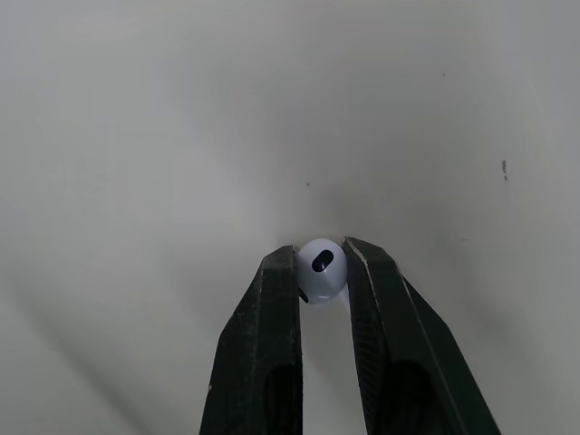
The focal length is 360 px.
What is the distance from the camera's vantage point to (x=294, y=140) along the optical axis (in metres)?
0.096

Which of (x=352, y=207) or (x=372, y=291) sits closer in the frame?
(x=372, y=291)

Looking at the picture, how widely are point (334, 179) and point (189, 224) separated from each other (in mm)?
43

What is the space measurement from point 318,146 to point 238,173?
2.3 centimetres

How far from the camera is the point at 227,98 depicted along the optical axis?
0.093 meters

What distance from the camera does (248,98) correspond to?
0.093m

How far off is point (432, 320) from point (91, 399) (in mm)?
109

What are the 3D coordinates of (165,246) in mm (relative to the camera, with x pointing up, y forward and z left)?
(-8, 103, 36)

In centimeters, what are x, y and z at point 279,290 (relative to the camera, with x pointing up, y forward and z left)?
(-1.5, 7.3, 0.2)

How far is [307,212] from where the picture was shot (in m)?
0.102

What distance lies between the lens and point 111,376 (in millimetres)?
110

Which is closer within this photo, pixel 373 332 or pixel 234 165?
pixel 373 332

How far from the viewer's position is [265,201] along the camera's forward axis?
101 mm

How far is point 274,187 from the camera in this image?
0.327ft

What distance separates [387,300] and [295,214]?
0.135 feet

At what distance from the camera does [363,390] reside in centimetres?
7.5

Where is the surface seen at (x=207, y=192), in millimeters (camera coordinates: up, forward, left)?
(7, 99, 23)

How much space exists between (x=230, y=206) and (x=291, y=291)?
3.8 cm

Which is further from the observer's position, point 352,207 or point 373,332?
point 352,207

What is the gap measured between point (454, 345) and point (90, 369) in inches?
4.20

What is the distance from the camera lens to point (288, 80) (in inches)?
3.62
